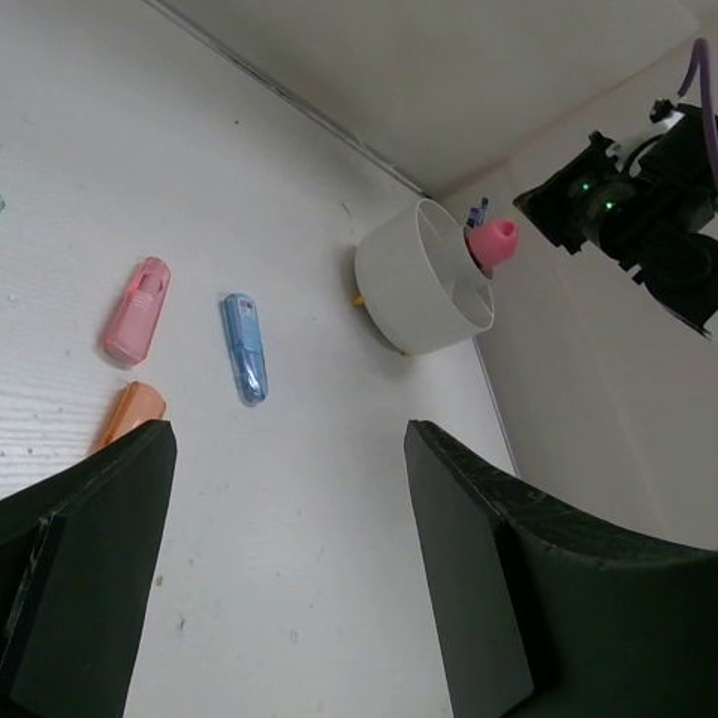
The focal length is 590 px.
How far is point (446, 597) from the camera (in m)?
0.108
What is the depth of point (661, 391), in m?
0.732
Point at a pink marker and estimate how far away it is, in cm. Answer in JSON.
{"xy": [132, 328], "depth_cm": 35.3}
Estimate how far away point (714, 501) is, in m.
0.684
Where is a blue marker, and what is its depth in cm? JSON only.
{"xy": [241, 325], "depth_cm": 43.0}
